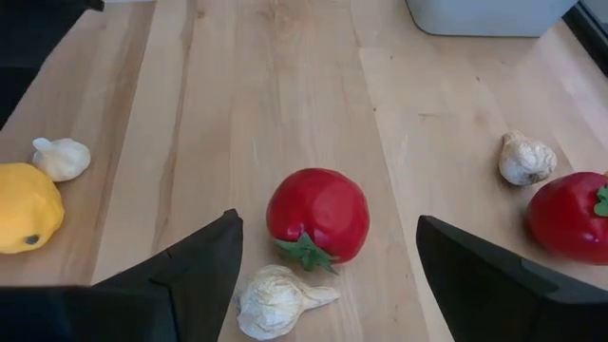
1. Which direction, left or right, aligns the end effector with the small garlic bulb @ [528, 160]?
Right for the small garlic bulb @ [528, 160].
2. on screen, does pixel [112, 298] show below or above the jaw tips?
Pixel [112, 298] appears below the jaw tips in the picture.
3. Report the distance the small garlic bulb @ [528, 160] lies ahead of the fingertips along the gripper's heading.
About 5.9 in along the axis.
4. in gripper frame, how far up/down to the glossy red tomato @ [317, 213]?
It's 1.3 in down.
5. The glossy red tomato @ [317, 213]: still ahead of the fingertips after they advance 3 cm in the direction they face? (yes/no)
yes
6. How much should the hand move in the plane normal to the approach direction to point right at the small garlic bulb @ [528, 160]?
You'd move 7.0 in right and 1.0 in down.
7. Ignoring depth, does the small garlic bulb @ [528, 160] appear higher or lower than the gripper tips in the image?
The small garlic bulb @ [528, 160] is higher in the image.
